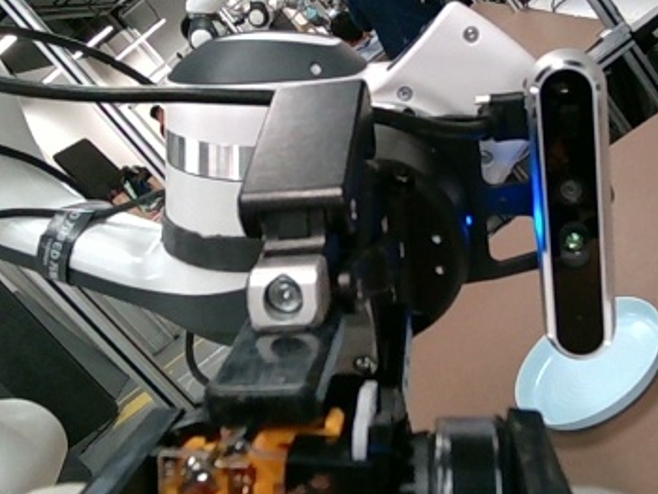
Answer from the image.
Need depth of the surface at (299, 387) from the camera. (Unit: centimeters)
13.9cm, roughly.
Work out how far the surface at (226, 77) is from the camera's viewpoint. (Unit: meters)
Maybe 0.280m.
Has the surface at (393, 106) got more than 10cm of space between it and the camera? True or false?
true
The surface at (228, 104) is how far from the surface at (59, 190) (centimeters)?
About 19.6cm.
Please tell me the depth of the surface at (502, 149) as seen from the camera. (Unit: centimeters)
Roughly 24.3cm.
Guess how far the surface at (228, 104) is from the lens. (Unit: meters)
0.256m, roughly.
